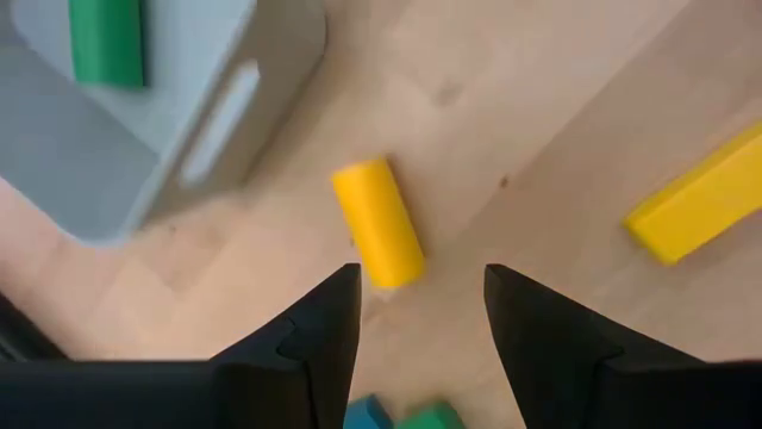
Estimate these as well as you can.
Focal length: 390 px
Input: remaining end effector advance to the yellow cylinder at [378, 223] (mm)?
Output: Around 71mm forward.
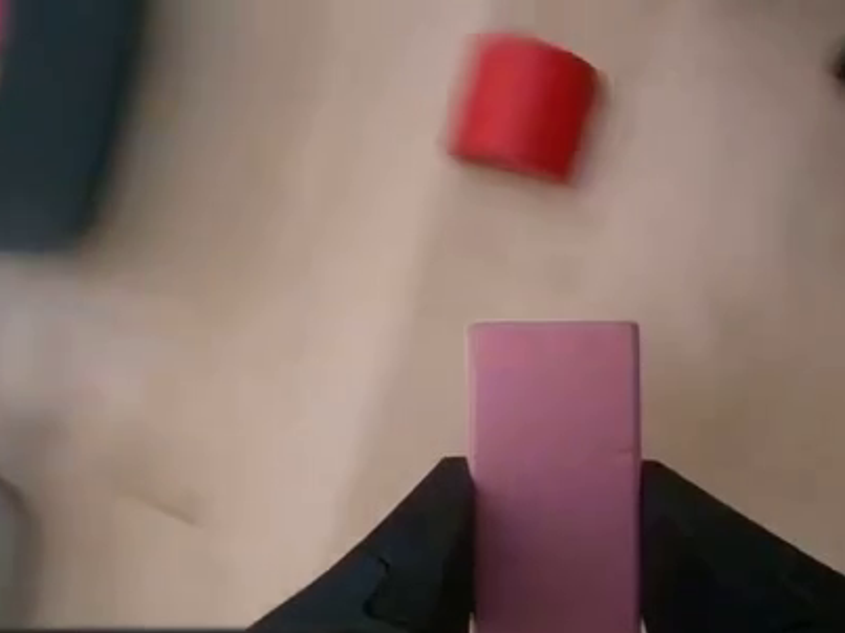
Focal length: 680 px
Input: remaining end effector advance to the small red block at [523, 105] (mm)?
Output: Around 85mm forward.
